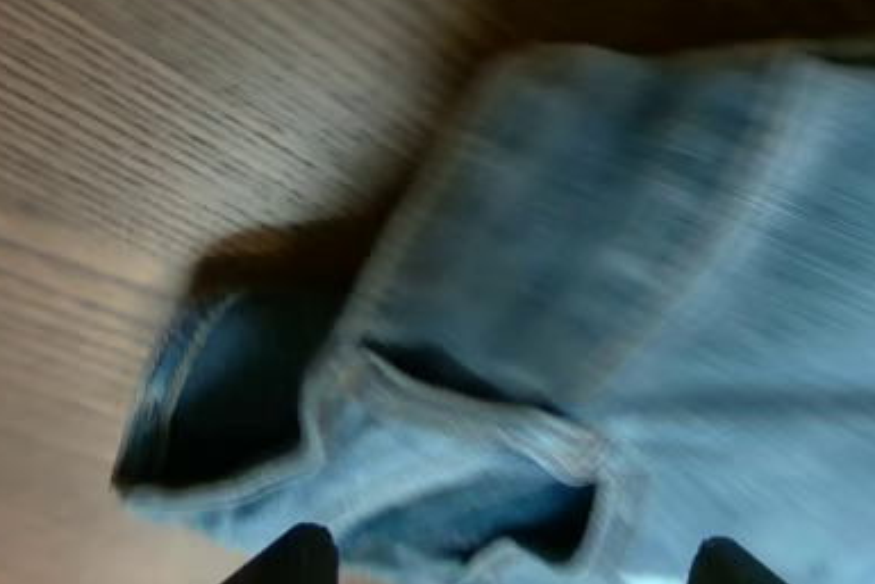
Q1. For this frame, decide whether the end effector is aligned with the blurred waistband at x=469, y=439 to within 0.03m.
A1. Yes

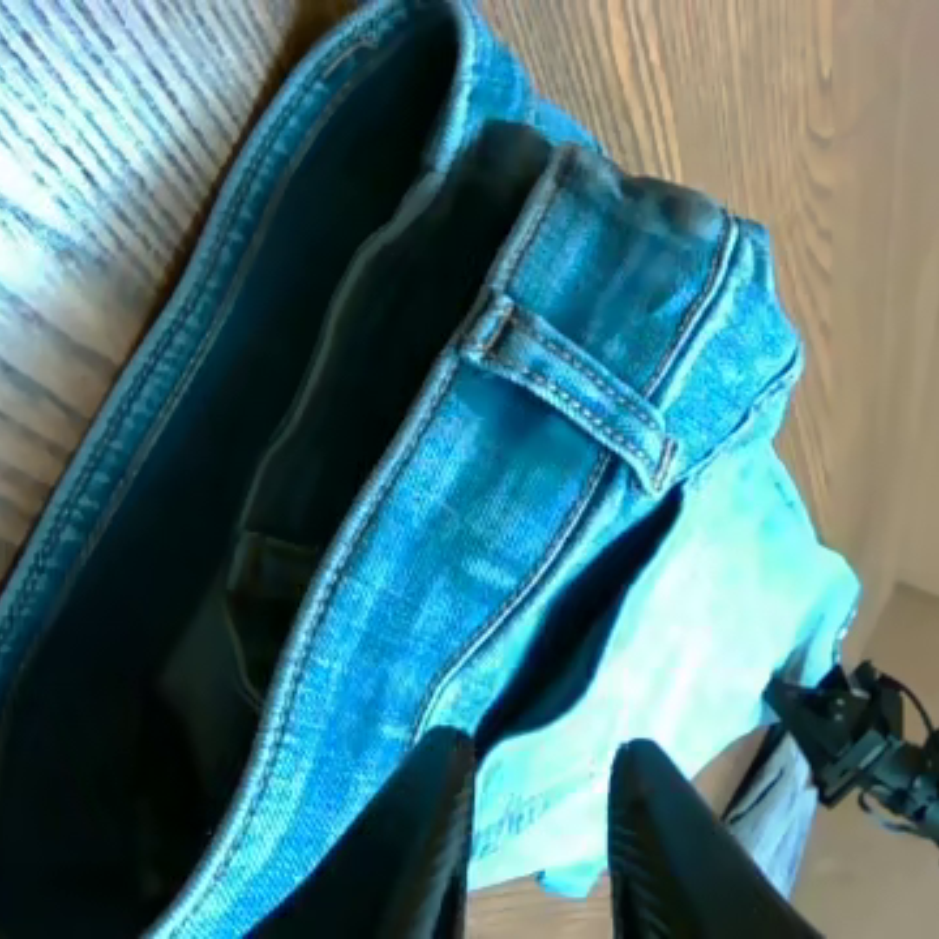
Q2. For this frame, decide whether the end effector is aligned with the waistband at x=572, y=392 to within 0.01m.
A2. No

